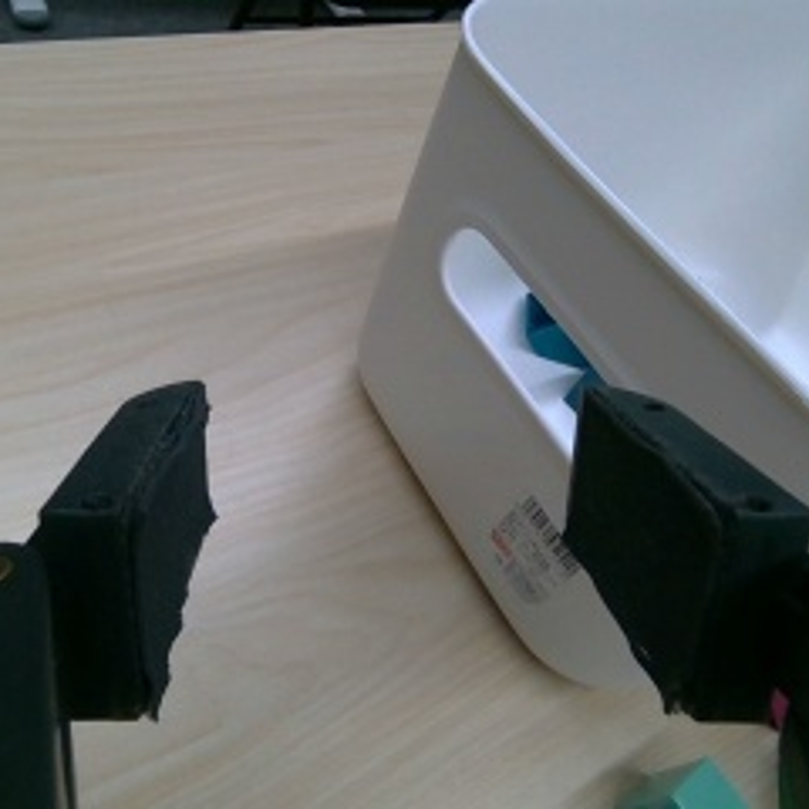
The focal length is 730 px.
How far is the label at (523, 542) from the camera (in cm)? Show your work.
Actual size ≈ 2.4 cm
Endpoints: (505, 517), (556, 585)
Size in the image = √((556 - 505)² + (585 - 517)²) = 85 px
Depth = focal length × actual size / size in the image = 730 × 2.4 / 85 = 20.6 cm
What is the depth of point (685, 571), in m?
0.06
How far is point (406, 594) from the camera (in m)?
0.26
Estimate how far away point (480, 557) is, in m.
0.25
